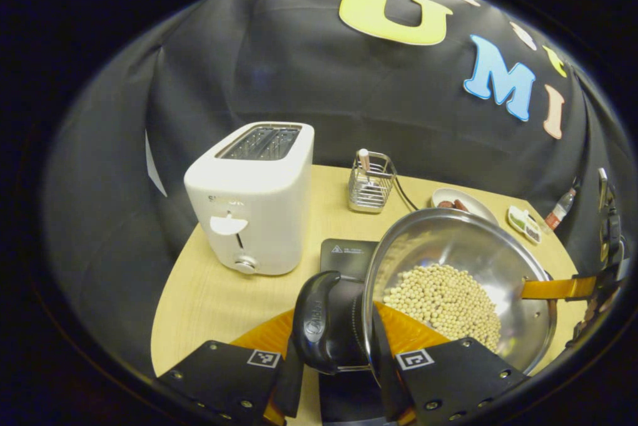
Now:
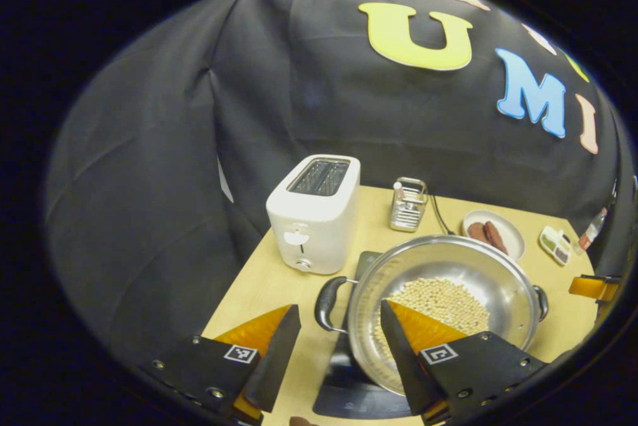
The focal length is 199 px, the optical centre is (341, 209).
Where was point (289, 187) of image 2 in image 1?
[219, 155]
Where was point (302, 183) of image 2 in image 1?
[238, 150]
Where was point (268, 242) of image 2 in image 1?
[197, 236]
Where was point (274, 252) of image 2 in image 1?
[206, 250]
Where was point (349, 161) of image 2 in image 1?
[300, 127]
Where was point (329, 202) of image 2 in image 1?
[277, 166]
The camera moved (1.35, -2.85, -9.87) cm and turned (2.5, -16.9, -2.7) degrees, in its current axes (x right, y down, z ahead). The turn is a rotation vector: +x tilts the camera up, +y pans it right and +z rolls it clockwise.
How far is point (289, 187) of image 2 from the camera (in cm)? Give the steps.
Same point in image 1: (219, 155)
Lens distortion: too large to triangulate
Estimated depth ≈ 32.9 cm
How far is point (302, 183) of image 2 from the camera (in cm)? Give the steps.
Same point in image 1: (238, 150)
Lens distortion: too large to triangulate
Estimated depth ≈ 34.6 cm
